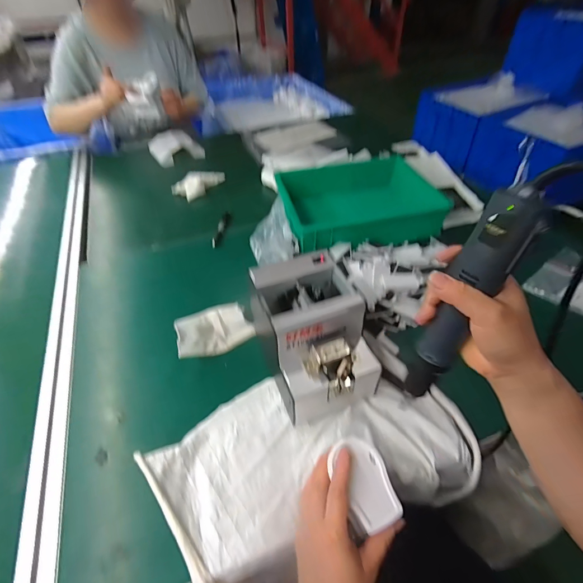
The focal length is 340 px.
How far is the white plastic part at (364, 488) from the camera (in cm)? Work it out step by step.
Endpoints: (343, 438), (383, 531)
True span ≈ 11.2 cm
Span in pixels = √((383 - 343)² + (531 - 438)²) = 101 px
Distance from the camera = focal length · true span / span in pixels = 340 · 11.2 / 101 = 37.7 cm
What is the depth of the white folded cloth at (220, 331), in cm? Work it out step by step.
Endpoints: (177, 350), (253, 324)
True span ≈ 13.6 cm
Span in pixels = √((253 - 177)² + (350 - 324)²) = 80 px
Distance from the camera = focal length · true span / span in pixels = 340 · 13.6 / 80 = 57.8 cm
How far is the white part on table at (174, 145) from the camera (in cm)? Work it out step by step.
Endpoints: (150, 154), (199, 143)
True span ≈ 15.7 cm
Span in pixels = √((199 - 150)² + (154 - 143)²) = 50 px
Distance from the camera = focal length · true span / span in pixels = 340 · 15.7 / 50 = 106.8 cm
